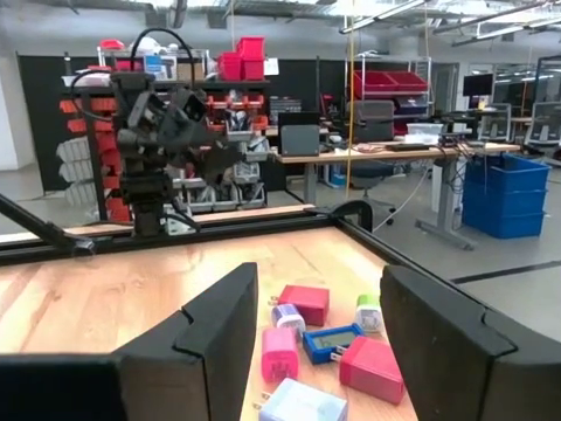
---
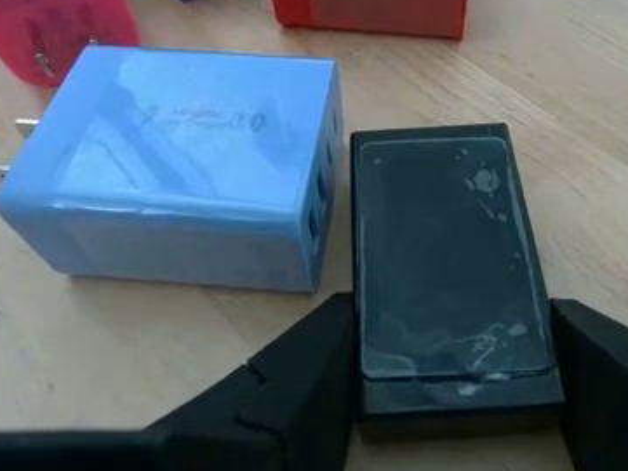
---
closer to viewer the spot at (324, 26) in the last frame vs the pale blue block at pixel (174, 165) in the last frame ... The pale blue block at pixel (174, 165) in the last frame.
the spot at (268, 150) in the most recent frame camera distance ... 0.10 m.
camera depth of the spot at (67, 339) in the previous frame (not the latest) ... 0.42 m.
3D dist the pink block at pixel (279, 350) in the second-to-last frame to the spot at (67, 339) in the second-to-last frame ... 0.25 m.
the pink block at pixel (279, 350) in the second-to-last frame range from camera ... 0.34 m.
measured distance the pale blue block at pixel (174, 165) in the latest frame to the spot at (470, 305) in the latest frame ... 0.05 m.
